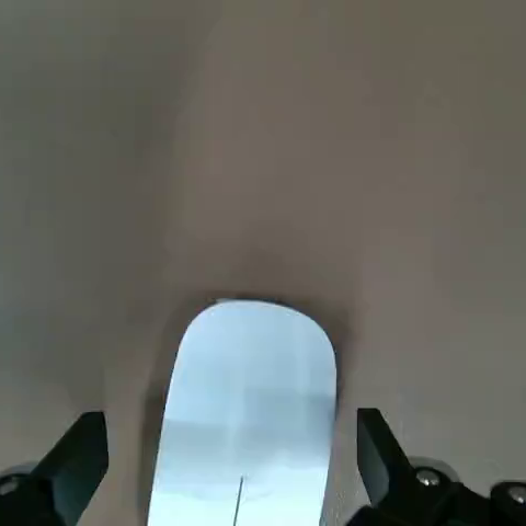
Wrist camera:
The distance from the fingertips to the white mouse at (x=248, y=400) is 0.7 inches.
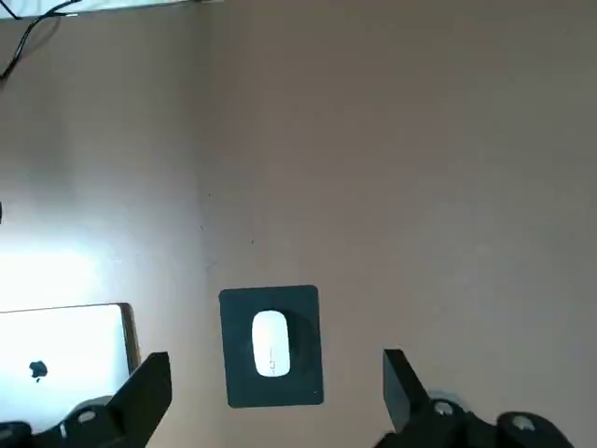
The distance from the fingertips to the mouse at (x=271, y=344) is 17.6 inches.
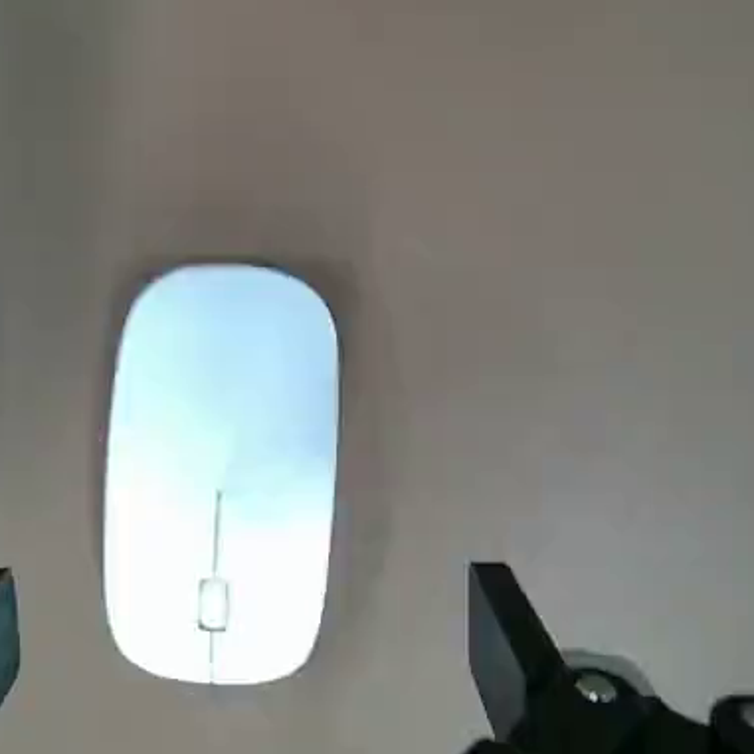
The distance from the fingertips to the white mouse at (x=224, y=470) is 1.8 inches.
